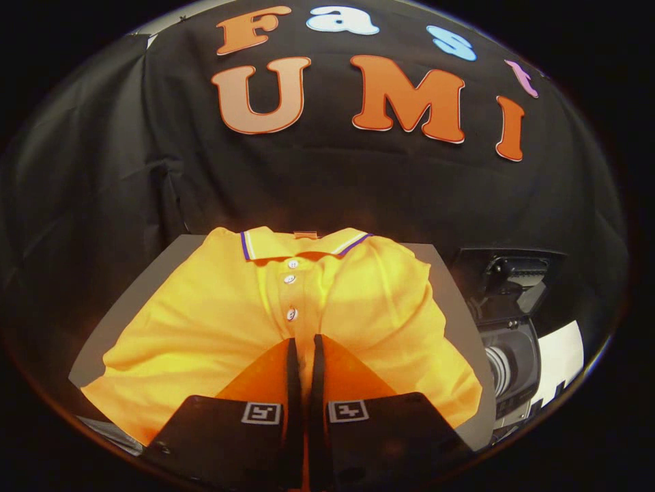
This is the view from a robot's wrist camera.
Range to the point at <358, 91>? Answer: 0.477 metres
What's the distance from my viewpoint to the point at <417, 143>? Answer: 0.560 metres
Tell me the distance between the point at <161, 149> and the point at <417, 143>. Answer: 0.842 metres
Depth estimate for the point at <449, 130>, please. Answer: 0.516 metres
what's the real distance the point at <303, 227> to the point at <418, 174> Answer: 0.435 metres
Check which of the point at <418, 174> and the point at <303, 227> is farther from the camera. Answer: The point at <303, 227>
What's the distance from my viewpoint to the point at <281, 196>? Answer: 0.703 metres
